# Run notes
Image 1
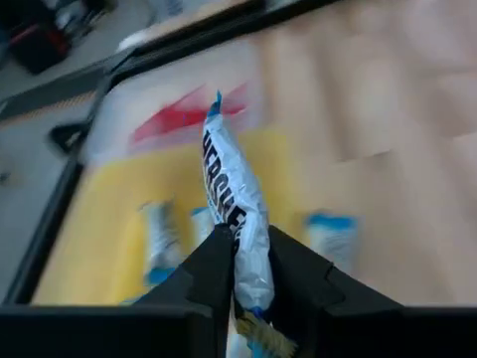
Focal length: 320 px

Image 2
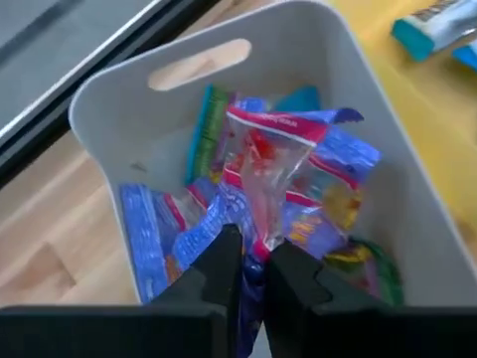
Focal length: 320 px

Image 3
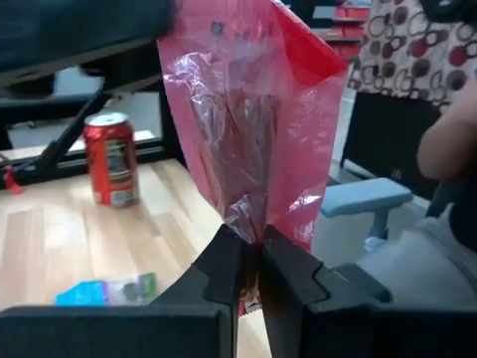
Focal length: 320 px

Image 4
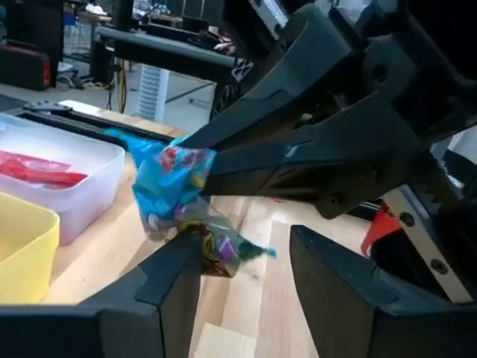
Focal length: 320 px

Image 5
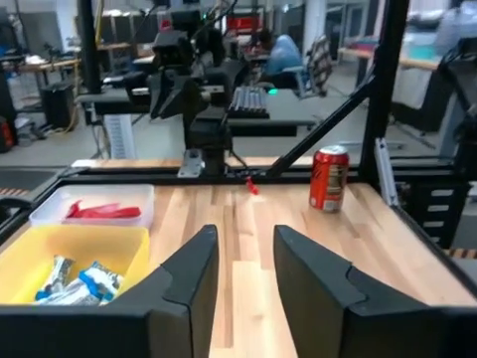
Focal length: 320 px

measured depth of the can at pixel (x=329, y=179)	0.61 m
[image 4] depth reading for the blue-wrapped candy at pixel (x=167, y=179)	0.10 m
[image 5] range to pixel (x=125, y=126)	2.26 m
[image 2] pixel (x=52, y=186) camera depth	0.23 m
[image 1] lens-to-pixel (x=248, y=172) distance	0.11 m
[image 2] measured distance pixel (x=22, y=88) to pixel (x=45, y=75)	0.10 m
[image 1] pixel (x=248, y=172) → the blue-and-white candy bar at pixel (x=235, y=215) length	0.02 m
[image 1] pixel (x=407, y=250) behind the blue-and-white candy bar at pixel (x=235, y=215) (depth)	0.12 m
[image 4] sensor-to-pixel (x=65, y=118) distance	0.55 m
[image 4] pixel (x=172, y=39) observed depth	0.95 m
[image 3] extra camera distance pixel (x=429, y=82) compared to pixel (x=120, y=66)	1.70 m
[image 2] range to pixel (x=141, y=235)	0.16 m
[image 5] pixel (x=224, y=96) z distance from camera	0.52 m
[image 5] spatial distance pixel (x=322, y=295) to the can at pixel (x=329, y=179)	0.56 m
